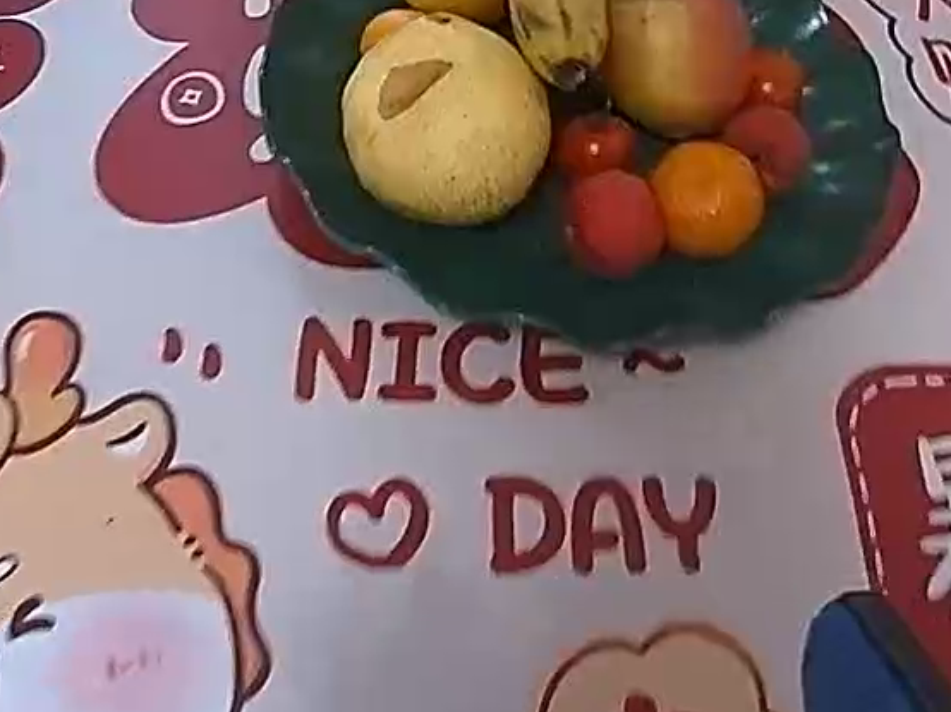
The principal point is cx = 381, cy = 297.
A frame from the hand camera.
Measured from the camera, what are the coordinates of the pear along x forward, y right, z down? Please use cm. [31.6, 1.9, -5.8]
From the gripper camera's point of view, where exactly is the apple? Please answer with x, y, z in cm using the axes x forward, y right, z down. [34.0, 10.0, -9.4]
